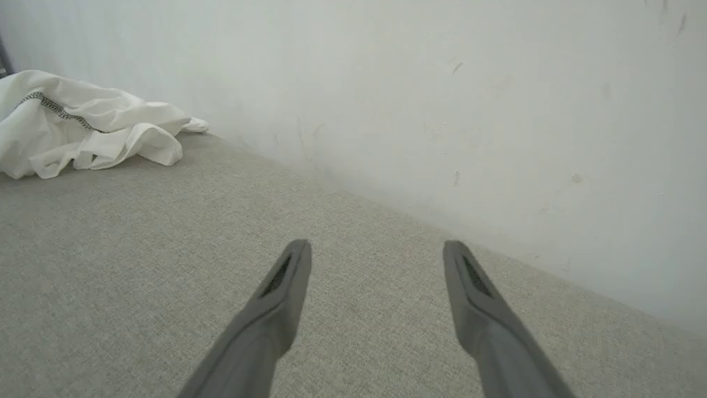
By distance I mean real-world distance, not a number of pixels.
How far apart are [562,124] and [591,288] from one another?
0.189 m

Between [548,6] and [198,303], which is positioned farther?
[548,6]

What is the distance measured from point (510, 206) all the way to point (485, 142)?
0.261 ft

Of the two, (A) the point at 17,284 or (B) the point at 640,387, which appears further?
(A) the point at 17,284

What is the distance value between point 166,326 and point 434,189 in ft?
1.087

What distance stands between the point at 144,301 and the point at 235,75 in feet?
1.527

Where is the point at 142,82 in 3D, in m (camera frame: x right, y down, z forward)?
(-0.459, -0.254, 0.789)

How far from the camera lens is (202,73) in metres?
0.643

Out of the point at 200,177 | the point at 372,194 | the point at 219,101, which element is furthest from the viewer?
the point at 219,101

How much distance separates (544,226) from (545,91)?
0.147 m

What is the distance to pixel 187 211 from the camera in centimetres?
30.2

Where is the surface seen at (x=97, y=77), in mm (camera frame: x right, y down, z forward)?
(-657, -311, 928)

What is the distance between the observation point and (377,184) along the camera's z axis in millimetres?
499

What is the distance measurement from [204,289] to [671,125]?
0.380 metres

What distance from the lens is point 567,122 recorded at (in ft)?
1.043

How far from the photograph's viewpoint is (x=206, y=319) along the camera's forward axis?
0.672ft

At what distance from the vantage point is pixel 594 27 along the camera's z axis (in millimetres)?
275

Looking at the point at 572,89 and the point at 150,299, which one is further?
the point at 572,89

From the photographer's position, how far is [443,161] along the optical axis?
0.419 meters

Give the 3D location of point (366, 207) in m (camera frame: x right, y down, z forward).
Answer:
(0.012, 0.009, 0.344)

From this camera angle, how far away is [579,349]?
0.206 metres

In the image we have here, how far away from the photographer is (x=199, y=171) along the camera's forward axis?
1.228 feet

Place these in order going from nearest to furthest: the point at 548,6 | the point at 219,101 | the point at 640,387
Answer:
the point at 640,387, the point at 548,6, the point at 219,101
